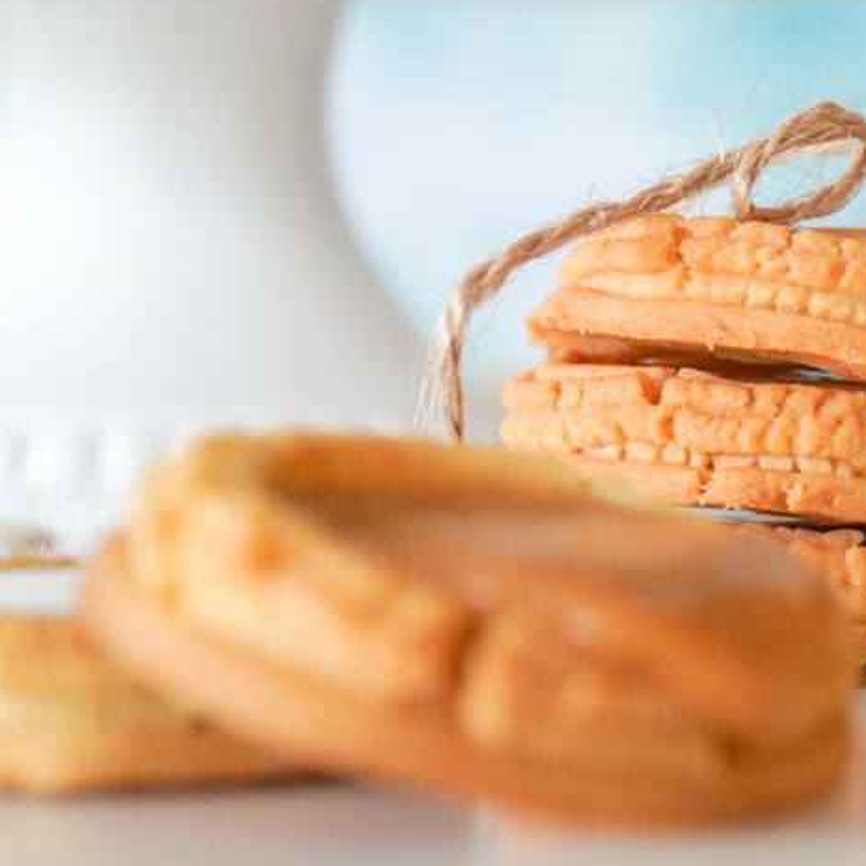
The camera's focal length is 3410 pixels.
* **straight-line distance the cookie located at <479, 630> to the stack of cookie located at <844, 412>:** 9.4 centimetres
* **the cookie located at <479, 630> estimated length:** 6.8 centimetres
* **more distant of the stack of cookie located at <844, 412> / the cookie located at <479, 630>:** The stack of cookie
